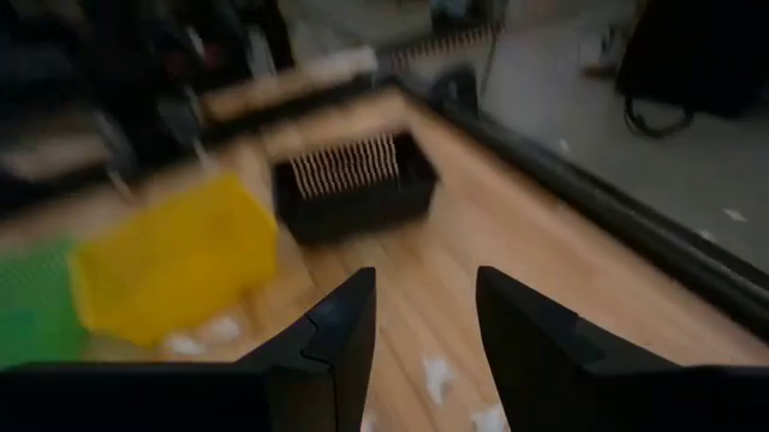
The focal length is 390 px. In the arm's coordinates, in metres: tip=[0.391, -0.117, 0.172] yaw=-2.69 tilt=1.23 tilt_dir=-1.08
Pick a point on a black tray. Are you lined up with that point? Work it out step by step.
Black tray: pixel (356, 186)
Where the gripper would land if lowered straight down: below the image
Offset right in the image ≈ -0.064 m
Offset up in the image ≈ 0.288 m
Image right, in the arm's axes = (cos(yaw), sin(yaw)) = (cos(-2.69), sin(-2.69)) = (-0.900, -0.436)
Image up, in the arm's axes = (-sin(yaw), cos(yaw)) = (0.436, -0.900)
Move = offset right × image right + offset up × image up = -0.064 × (-0.900, -0.436) + 0.288 × (0.436, -0.900) = (0.183, -0.231) m
Goal = tip + move = (0.391, -0.117) + (0.183, -0.231) = (0.574, -0.348) m
Length of the move = √(0.183² + (-0.231)²) = 0.295 m
Lined up (within 0.02 m)? 0.295 ≥ 0.02, so no
